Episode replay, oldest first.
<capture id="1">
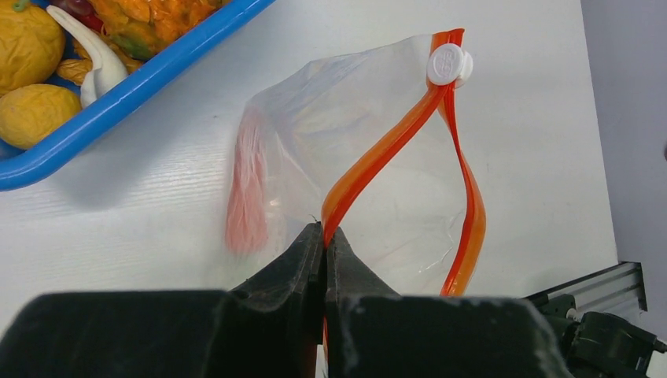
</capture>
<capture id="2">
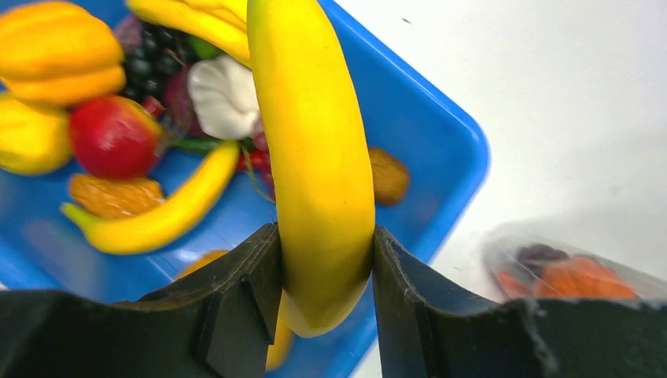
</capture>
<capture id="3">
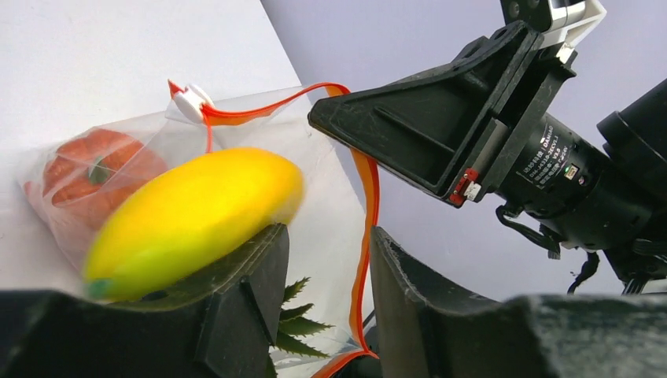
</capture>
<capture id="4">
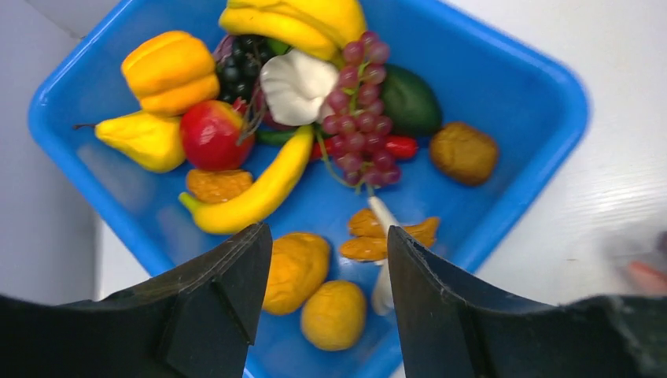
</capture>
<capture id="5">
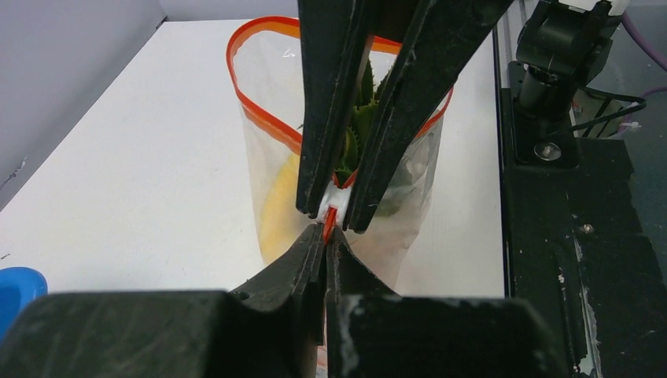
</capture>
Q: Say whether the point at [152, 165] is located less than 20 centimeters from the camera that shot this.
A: Nope
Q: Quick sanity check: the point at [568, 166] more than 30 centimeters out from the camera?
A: Yep
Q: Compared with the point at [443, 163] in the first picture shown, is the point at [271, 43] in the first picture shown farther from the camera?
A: Nope
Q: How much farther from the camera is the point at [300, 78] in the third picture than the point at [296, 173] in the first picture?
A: 38.6 centimeters
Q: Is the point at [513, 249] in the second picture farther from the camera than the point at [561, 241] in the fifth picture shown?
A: Yep
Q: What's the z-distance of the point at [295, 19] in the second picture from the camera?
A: Approximately 11.0 centimeters
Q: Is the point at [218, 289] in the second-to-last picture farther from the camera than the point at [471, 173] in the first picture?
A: Nope
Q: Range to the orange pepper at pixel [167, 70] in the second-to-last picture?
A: Approximately 32.3 centimeters
